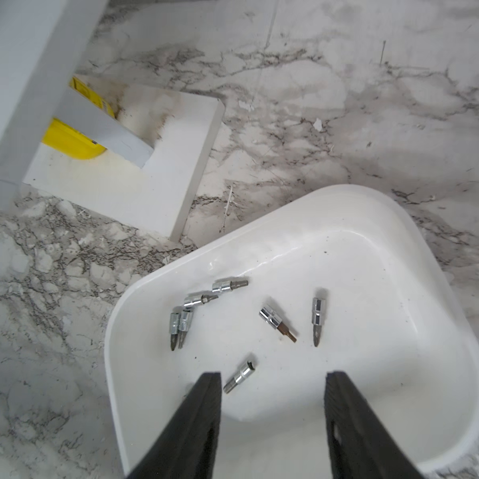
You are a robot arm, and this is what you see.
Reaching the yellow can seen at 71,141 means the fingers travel 20.1 centimetres left, 4.8 centimetres up and 22.2 centimetres forward.
